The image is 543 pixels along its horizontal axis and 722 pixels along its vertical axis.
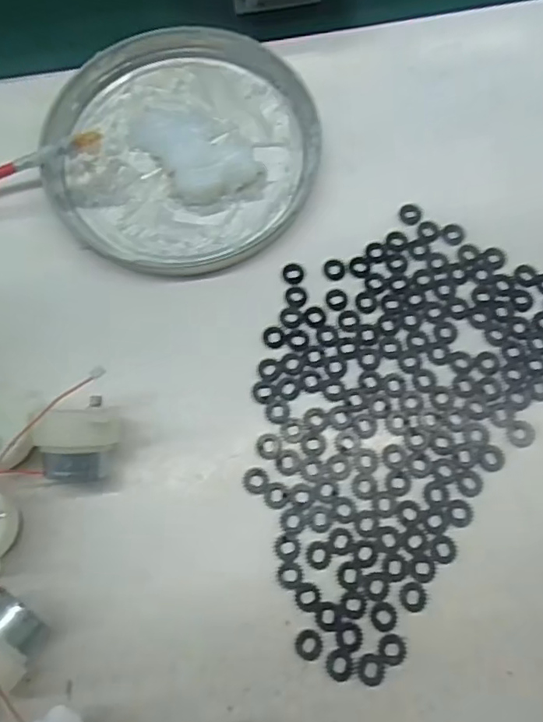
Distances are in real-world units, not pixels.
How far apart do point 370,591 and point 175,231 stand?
17.8 centimetres

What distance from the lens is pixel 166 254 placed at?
265 mm

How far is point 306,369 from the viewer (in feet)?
0.81

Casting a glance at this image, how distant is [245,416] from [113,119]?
16.8cm

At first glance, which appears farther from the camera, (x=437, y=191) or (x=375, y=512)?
(x=437, y=191)

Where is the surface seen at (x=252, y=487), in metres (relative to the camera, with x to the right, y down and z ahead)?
(-0.008, 0.051, 0.231)

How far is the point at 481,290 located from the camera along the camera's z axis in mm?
254

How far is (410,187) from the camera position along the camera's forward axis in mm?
271

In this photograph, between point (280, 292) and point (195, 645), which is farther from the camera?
point (280, 292)

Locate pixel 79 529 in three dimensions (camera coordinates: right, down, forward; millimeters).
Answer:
(-78, 68, 231)

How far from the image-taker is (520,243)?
259 mm

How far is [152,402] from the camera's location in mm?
248

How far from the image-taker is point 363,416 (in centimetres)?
23.8

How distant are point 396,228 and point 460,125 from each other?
6.5cm

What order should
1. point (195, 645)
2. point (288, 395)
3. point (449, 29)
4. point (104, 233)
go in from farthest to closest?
1. point (449, 29)
2. point (104, 233)
3. point (288, 395)
4. point (195, 645)

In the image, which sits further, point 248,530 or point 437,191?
point 437,191

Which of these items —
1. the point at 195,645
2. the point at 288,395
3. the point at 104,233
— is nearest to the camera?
the point at 195,645

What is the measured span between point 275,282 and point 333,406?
0.207 feet

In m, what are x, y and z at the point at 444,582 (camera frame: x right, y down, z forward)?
(0.066, 0.084, 0.218)

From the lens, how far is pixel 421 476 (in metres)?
0.23

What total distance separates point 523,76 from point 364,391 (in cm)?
18.2

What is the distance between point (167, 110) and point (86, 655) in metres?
0.25

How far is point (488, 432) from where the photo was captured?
0.23 metres
